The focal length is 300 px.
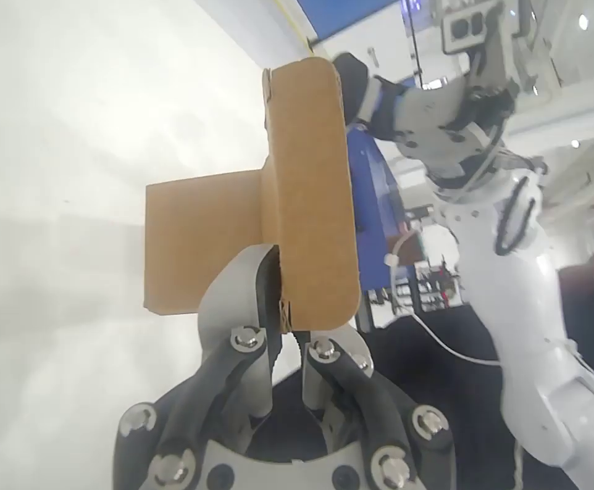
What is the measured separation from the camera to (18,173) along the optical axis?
20.1 centimetres

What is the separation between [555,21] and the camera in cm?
448.4

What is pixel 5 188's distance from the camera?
0.627 ft

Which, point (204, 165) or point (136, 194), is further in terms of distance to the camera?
point (204, 165)

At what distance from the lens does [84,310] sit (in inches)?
8.53

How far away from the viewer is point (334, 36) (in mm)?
3586

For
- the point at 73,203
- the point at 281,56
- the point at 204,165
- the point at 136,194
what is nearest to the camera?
the point at 73,203

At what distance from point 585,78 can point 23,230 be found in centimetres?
687.0

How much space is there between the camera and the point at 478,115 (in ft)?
0.725

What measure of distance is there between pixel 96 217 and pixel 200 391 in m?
0.236

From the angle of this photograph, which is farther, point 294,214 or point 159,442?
point 294,214

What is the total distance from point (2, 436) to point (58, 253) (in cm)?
12.5

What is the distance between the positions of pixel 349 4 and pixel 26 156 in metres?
3.915

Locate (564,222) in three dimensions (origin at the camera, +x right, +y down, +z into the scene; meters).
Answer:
(5.295, -0.460, 5.846)

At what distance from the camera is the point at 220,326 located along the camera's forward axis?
100 mm

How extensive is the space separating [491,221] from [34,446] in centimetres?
42.1

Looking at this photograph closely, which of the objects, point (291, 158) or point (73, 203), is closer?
point (291, 158)

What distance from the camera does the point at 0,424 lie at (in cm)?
15.1

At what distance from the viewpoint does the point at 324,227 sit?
100 mm

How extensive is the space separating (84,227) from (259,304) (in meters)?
0.213

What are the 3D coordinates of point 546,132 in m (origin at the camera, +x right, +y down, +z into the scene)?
(3.882, -1.752, 4.693)

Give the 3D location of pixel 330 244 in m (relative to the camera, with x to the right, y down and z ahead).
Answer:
(0.011, 0.000, 0.100)

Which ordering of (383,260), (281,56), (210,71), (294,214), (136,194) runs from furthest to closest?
(281,56), (383,260), (210,71), (136,194), (294,214)
